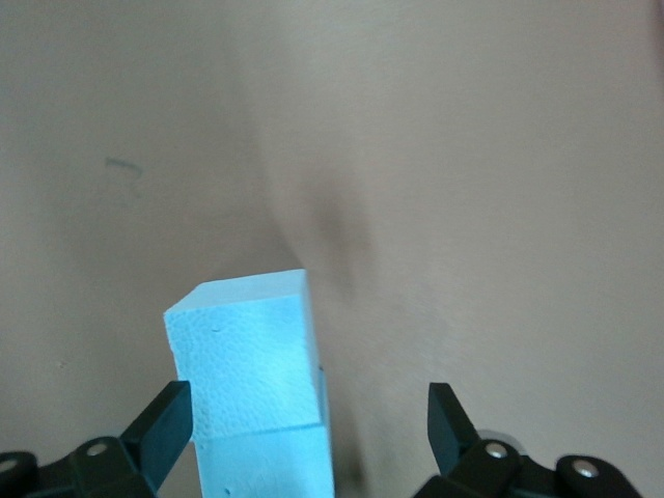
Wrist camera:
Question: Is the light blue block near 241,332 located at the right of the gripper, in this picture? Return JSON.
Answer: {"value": false}

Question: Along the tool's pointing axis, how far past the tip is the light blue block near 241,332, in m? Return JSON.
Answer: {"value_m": 0.009}

